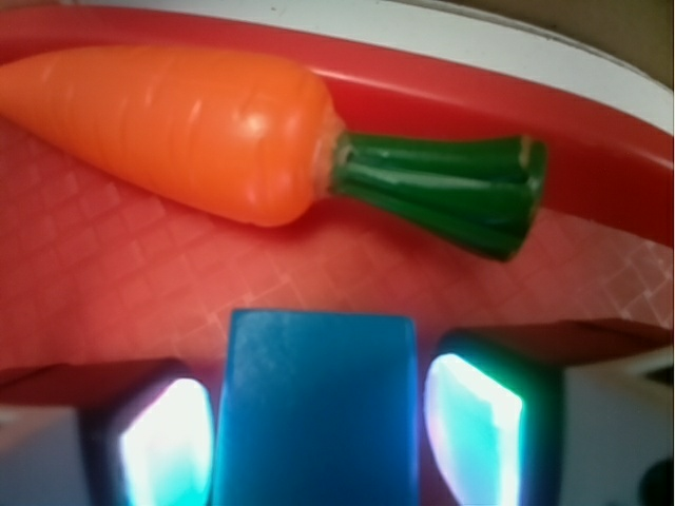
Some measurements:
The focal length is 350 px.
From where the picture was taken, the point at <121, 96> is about 5.6 centimeters away.
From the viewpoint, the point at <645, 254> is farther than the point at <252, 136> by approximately 2.0 centimeters.
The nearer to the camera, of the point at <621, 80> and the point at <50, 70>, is the point at <50, 70>.
